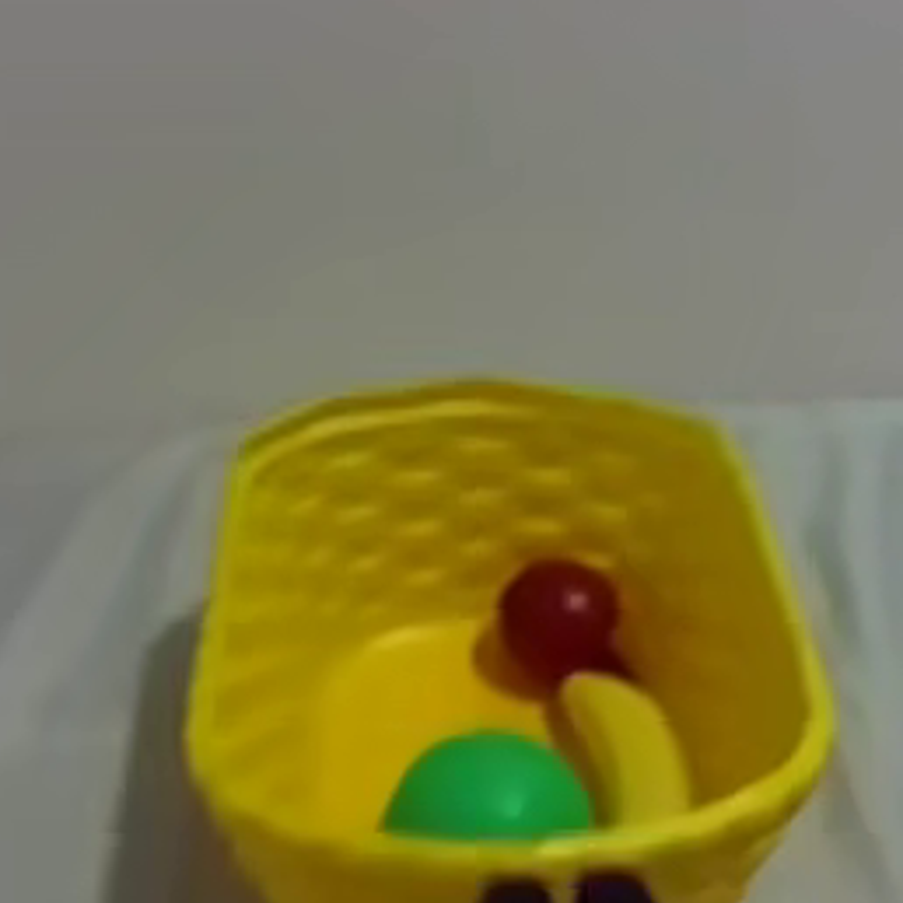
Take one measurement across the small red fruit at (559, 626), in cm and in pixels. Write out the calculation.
Actual size ≈ 4.7 cm
Edges: (499, 633), (617, 620)
Size in the image = √((617 - 499)² + (633 - 620)²) = 119 px
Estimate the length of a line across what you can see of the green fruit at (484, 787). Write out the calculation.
Actual size ≈ 6.0 cm
Edges: (400, 787), (582, 787)
Size in the image = 582 - 400 = 182 px
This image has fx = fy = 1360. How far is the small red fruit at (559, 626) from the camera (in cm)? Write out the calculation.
Distance = focal length × actual size / size in the image = 1360 × 4.7 / 119 = 53.7 cm
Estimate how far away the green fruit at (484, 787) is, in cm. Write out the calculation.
Distance = focal length × actual size / size in the image = 1360 × 6.0 / 182 = 44.8 cm
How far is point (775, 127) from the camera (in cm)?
63.3
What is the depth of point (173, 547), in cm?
62.6
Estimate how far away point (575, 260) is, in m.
0.670
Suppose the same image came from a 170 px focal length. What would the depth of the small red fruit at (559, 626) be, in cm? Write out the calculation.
Distance = focal length × actual size / size in the image = 170 × 4.7 / 119 = 6.7 cm
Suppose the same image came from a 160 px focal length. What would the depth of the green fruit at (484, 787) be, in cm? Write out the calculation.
Distance = focal length × actual size / size in the image = 160 × 6.0 / 182 = 5.3 cm
